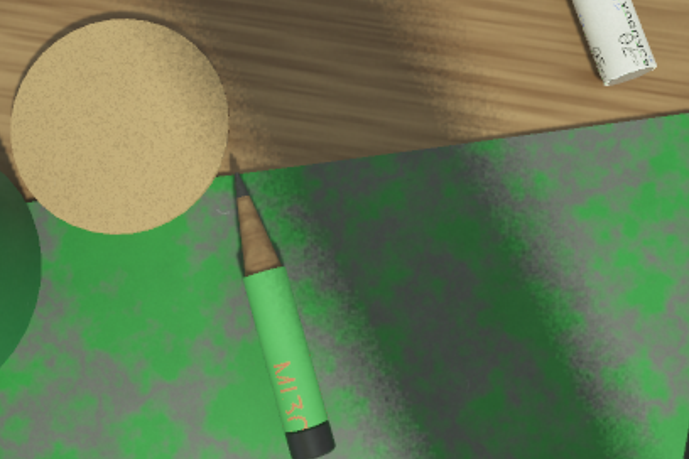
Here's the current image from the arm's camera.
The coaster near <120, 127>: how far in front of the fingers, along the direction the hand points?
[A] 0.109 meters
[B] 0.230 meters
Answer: B
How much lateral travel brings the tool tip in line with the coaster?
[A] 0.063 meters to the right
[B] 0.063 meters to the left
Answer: B
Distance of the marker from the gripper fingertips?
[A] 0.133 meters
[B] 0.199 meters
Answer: B
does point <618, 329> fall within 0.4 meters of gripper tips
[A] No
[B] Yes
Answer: B
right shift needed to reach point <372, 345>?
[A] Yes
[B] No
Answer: A
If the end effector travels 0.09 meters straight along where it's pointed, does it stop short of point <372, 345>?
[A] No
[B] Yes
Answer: B
